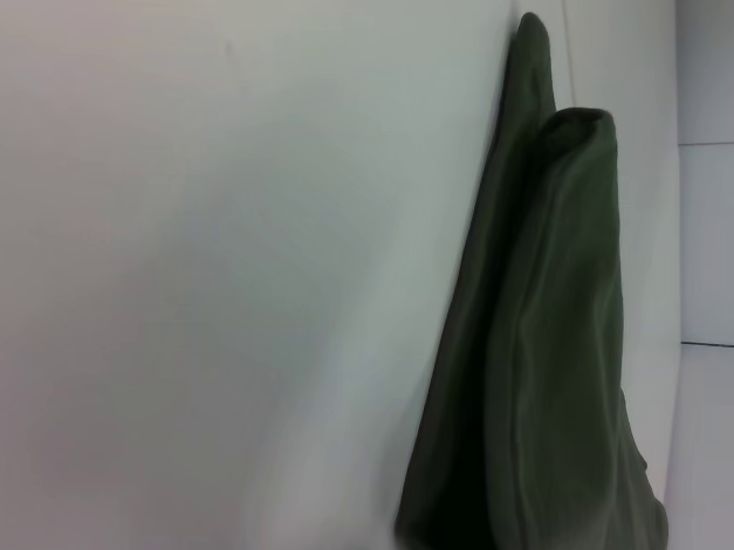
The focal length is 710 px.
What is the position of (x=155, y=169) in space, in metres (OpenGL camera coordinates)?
(-0.032, 0.016, -0.107)

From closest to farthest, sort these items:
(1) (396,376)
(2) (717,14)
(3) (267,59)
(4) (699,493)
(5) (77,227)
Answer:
(5) (77,227) < (3) (267,59) < (1) (396,376) < (2) (717,14) < (4) (699,493)

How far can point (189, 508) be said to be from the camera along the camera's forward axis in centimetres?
11.6

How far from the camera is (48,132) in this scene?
8.9 cm

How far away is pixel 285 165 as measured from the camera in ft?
0.45

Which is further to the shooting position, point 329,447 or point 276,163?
point 329,447

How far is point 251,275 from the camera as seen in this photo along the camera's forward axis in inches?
5.08

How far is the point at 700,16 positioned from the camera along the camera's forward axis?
0.89 meters

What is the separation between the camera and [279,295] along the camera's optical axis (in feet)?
0.45

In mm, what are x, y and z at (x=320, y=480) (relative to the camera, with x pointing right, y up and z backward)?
(-10, -44, -154)

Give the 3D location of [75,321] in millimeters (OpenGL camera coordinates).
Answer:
(-38, -6, -94)

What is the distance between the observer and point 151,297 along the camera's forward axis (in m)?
0.11

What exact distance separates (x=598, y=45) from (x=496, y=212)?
0.24 metres

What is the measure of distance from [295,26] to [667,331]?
3.102ft

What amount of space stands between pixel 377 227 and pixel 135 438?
0.09 metres

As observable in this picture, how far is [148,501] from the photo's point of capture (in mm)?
107

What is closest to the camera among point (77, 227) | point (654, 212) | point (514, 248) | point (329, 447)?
point (77, 227)

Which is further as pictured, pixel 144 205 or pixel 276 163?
pixel 276 163

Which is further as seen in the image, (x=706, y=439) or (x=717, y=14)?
(x=706, y=439)

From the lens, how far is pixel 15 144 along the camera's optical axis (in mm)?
85

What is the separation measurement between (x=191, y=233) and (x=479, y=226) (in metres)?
0.14

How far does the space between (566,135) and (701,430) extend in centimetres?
100.1

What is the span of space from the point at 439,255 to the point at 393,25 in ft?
0.23
